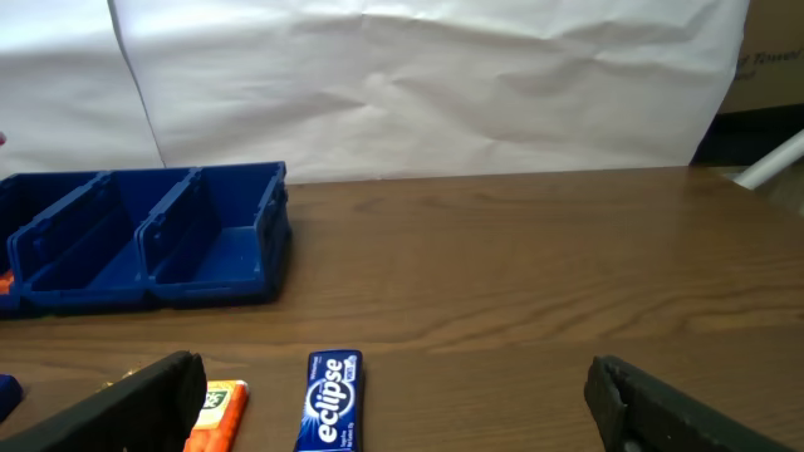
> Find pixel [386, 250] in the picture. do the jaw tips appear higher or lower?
lower
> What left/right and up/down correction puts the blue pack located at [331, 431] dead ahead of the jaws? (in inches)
2 in to the left, 6 in down
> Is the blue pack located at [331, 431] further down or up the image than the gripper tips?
down
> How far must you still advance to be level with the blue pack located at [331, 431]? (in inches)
3 in
